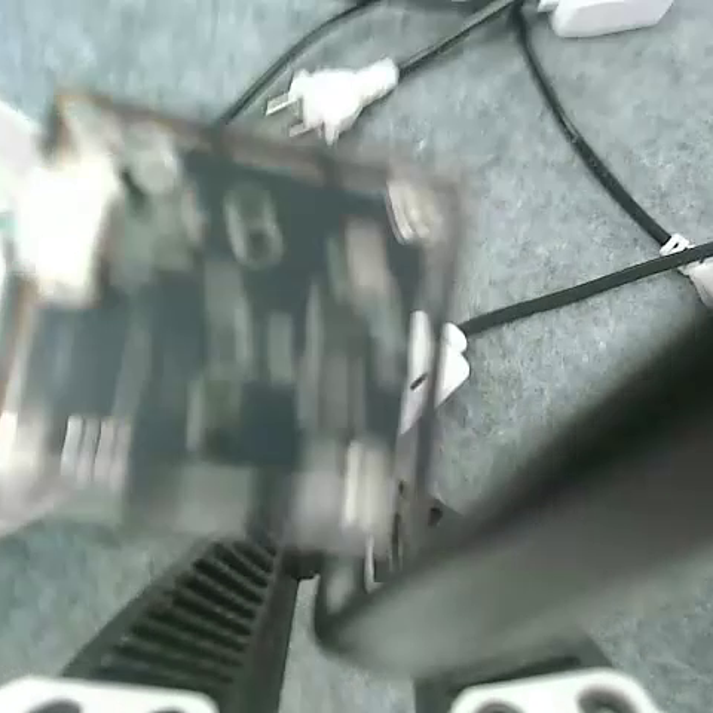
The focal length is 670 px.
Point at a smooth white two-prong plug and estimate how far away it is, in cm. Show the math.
Position in the image: (329, 100)
Endpoints: (316, 72), (357, 117)
Apparent size = √((357 − 316)² + (117 − 72)²) = 61 px
Real size ≈ 2.2 cm
Depth = focal length × real size / apparent size = 670 × 2.2 / 61 = 24.2 cm
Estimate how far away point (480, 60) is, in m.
0.26
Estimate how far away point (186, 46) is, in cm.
24.4
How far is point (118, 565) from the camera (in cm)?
20.0
